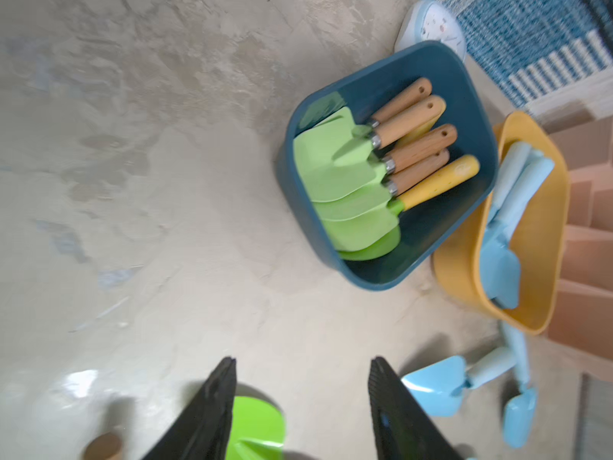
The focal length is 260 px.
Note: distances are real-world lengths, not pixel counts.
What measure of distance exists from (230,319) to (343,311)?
11.5 cm

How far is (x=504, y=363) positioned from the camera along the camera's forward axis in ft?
1.17

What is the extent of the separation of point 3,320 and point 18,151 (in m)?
0.10

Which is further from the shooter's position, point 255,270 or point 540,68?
point 540,68

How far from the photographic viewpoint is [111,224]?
195 millimetres

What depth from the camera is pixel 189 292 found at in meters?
0.21

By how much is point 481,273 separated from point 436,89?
8.39 inches

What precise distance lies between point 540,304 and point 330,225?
307mm

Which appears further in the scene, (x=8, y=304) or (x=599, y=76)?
(x=599, y=76)

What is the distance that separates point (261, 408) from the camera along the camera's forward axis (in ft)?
0.76

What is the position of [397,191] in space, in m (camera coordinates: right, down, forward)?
(0.097, -0.039, 0.275)

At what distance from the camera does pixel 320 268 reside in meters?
0.26

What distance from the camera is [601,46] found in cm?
35.7

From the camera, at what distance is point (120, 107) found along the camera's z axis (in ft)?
0.66

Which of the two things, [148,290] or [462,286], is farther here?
[462,286]

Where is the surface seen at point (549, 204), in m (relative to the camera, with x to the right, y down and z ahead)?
(0.346, -0.034, 0.362)

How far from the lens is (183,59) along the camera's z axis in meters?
0.22
